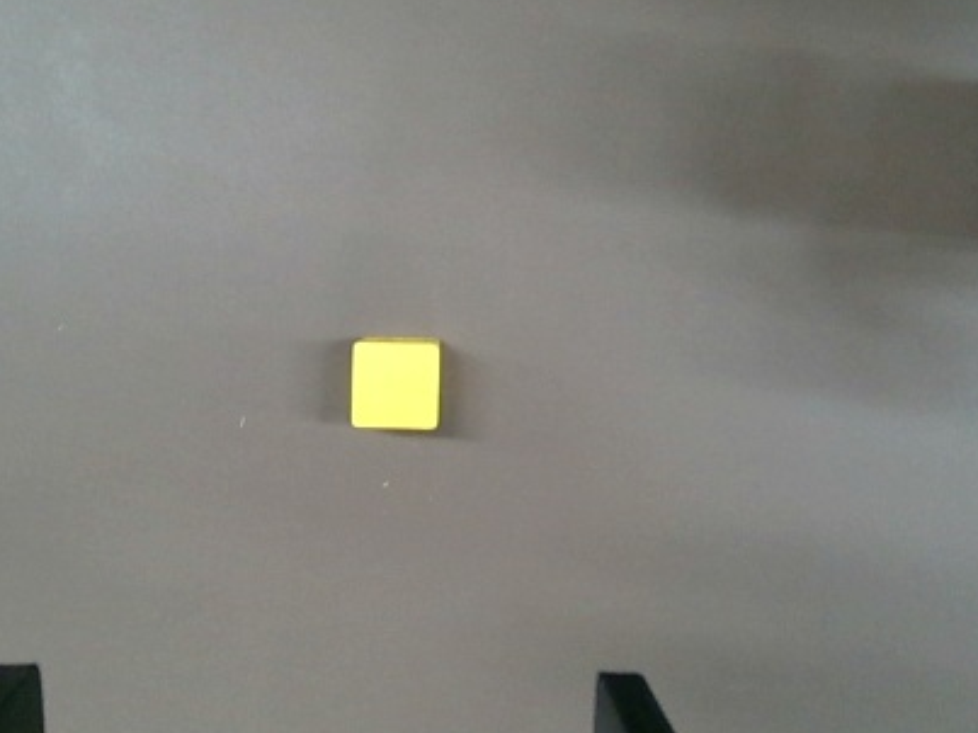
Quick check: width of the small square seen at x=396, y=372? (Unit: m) Around 0.050 meters, I'd say.
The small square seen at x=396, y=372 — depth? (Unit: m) 0.539 meters.
